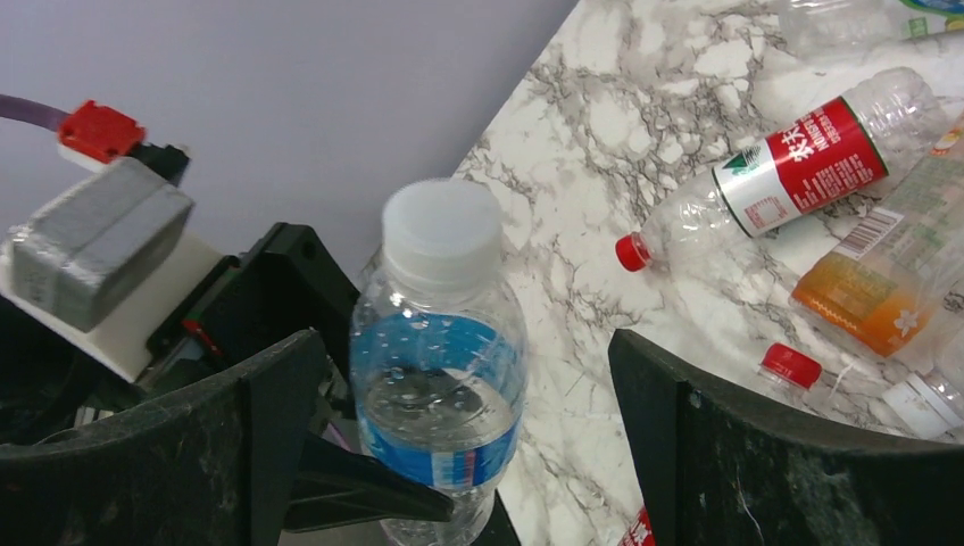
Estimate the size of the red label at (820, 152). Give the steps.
Physical size ≈ 5.9 cm
Edges: (801, 118), (844, 194)
Size in the image = √((844 − 801)² + (194 − 118)²) = 87 px
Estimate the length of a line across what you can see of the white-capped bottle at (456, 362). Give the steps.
Physical size ≈ 6.1 cm
Edges: (350, 362), (524, 362)
Size in the image = 524 − 350 = 174 px
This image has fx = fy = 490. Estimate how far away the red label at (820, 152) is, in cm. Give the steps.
Distance = focal length × physical size ÷ size in the image = 490 × 5.9 ÷ 87 = 33.2 cm
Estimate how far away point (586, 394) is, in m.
0.464
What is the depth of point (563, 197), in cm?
56.3
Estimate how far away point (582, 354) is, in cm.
48.0
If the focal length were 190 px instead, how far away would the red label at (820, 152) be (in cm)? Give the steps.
Distance = focal length × physical size ÷ size in the image = 190 × 5.9 ÷ 87 = 12.9 cm
